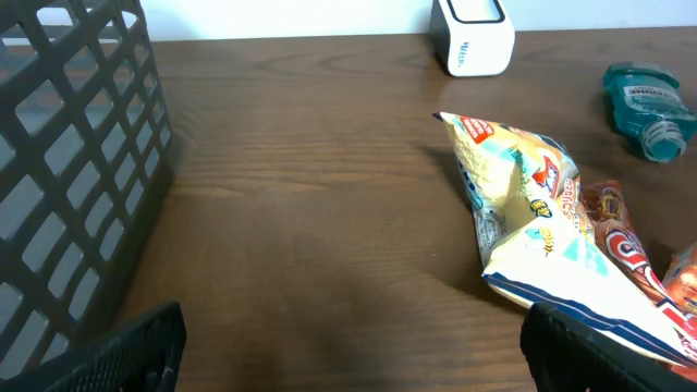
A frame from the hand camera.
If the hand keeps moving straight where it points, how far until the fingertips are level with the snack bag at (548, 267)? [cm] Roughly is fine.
About 8 cm

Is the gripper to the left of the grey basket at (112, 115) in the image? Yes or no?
No

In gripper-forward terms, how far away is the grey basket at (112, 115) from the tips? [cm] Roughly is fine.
About 13 cm

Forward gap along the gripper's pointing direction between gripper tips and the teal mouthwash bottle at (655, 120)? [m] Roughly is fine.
About 0.29 m

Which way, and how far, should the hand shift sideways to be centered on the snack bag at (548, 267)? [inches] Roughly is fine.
4 in to the right

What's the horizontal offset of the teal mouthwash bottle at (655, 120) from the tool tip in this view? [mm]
311 mm to the right

